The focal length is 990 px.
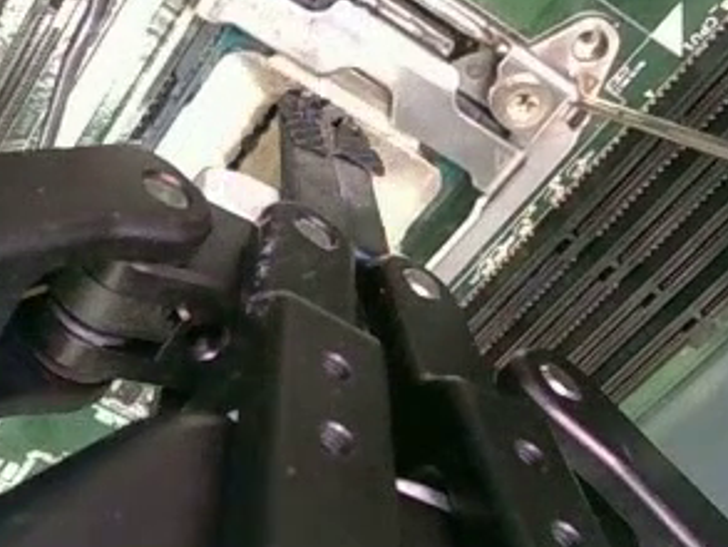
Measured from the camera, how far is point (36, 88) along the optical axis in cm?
15.6

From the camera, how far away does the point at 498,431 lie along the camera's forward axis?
0.099m

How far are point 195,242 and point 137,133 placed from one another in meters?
0.058

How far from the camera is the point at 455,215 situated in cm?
17.1

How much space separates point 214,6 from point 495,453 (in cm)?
8.5

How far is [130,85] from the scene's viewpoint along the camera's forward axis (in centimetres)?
15.7

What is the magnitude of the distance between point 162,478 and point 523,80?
10.0 centimetres

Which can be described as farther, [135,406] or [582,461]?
[135,406]

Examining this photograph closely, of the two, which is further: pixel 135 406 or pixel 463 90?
pixel 135 406

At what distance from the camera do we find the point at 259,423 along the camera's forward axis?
0.081 meters

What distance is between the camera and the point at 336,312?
108mm

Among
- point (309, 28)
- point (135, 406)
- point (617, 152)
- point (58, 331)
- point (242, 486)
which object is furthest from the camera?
point (135, 406)

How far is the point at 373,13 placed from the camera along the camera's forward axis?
0.150 metres

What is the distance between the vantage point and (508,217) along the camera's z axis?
177mm

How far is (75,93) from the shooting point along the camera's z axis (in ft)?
0.516

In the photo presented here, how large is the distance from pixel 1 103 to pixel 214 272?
6.8 centimetres

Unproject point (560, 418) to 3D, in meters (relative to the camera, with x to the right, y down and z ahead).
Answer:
(0.022, 0.016, 0.117)

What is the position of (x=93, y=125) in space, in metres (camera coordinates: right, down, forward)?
(-0.045, -0.025, 0.160)

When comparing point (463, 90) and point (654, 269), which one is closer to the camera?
point (463, 90)

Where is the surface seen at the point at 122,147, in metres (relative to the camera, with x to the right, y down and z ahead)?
(-0.028, -0.015, 0.114)

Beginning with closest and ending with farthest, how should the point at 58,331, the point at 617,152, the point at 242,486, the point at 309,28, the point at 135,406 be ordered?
the point at 242,486
the point at 58,331
the point at 309,28
the point at 617,152
the point at 135,406

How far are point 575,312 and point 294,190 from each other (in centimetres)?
7.4
